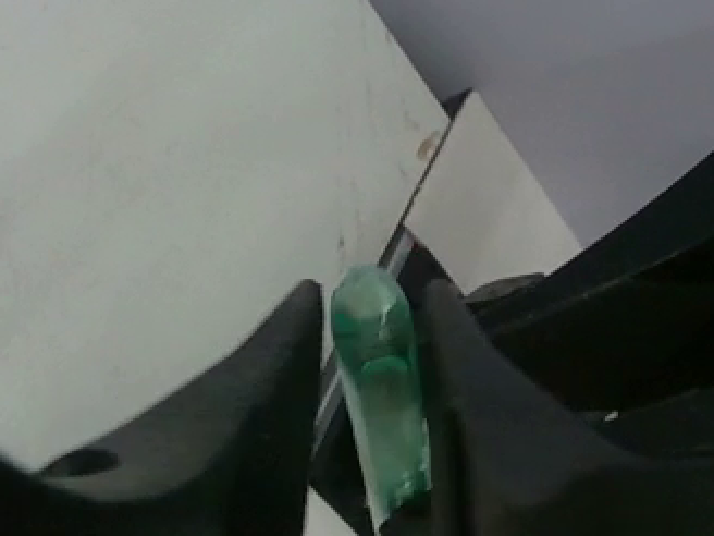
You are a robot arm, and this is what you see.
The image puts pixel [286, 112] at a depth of 53.1 centimeters.
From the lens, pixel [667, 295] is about 17.7 centimeters away.
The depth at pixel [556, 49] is 66.2 centimeters.
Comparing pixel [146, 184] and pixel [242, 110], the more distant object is pixel [242, 110].
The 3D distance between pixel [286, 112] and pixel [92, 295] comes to 19.3 centimeters.
